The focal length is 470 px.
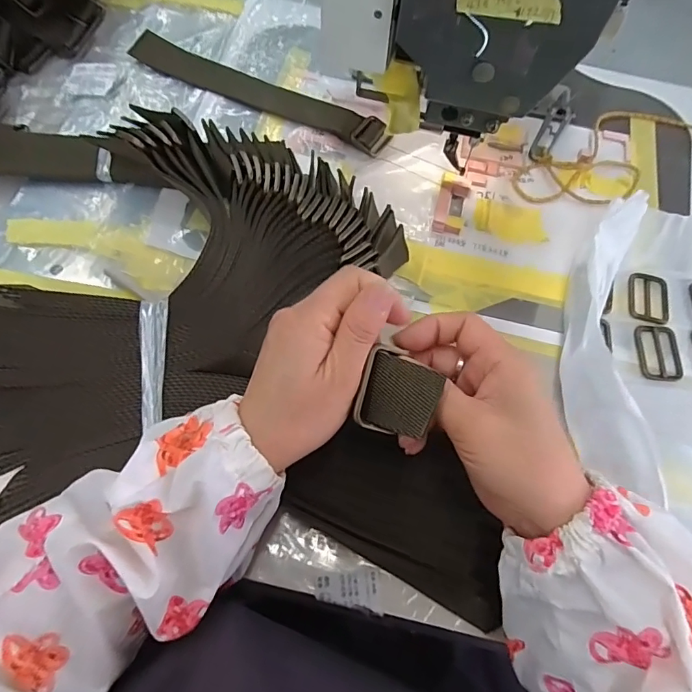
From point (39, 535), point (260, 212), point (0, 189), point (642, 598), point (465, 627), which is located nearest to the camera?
point (642, 598)

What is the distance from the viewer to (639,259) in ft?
1.258

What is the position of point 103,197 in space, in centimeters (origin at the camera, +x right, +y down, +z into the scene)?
(-20.5, -12.5, 39.7)

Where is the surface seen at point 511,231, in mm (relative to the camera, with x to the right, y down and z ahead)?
(142, -98, 404)

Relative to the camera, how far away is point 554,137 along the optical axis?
1.469ft

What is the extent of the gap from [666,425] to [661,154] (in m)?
0.279

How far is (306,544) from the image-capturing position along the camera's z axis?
295 millimetres

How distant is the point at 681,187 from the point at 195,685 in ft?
1.733

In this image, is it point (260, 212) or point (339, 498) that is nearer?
point (339, 498)

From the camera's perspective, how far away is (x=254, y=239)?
33.8cm

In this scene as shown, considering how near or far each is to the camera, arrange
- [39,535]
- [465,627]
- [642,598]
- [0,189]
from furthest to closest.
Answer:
[0,189], [465,627], [39,535], [642,598]

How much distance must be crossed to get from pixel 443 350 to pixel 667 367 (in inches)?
8.19

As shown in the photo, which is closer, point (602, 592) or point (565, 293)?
point (602, 592)

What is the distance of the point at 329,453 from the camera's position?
12.18 inches

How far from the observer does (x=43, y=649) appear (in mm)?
211

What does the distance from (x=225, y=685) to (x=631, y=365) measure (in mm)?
331

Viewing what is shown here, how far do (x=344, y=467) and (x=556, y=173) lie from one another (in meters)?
0.324

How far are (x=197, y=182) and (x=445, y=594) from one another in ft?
1.082

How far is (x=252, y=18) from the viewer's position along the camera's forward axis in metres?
0.504

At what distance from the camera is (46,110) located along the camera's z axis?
0.444 meters

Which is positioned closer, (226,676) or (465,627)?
(226,676)

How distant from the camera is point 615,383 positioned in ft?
0.962

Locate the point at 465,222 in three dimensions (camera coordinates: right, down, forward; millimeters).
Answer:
(102, -105, 402)
